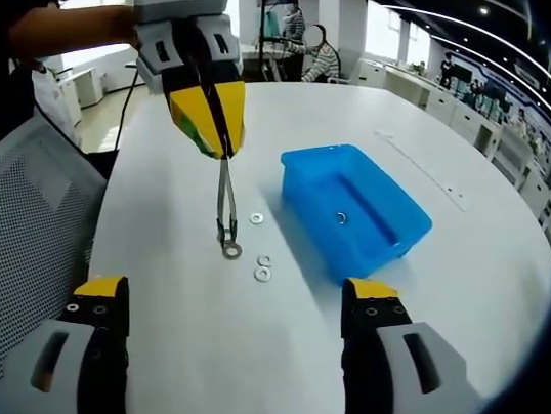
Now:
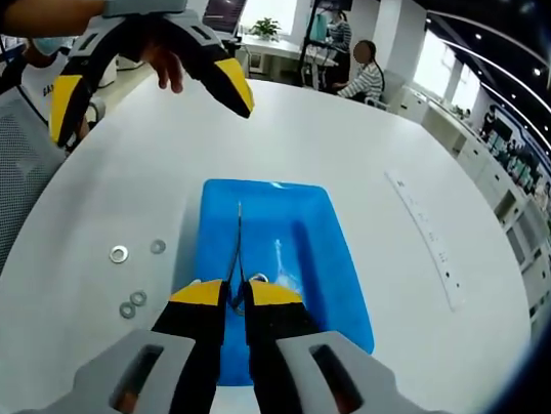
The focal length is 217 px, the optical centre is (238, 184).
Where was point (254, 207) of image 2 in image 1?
[312, 169]
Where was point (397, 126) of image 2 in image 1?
[368, 95]
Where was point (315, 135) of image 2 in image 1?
[314, 117]
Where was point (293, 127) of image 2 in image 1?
[294, 114]
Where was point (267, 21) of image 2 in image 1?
hidden
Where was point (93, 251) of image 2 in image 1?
[199, 243]
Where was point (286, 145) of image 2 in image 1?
[298, 128]
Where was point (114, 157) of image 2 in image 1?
[163, 166]
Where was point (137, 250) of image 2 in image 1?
[240, 227]
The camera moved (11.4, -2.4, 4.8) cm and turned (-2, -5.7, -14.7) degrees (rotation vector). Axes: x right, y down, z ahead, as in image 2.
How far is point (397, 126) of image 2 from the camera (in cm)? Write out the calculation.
In image 1: (368, 95)
Lens distortion: too large to triangulate
Depth ≈ 60.3 cm
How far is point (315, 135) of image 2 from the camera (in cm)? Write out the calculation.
In image 1: (314, 117)
Lens distortion: too large to triangulate
Depth ≈ 41.3 cm
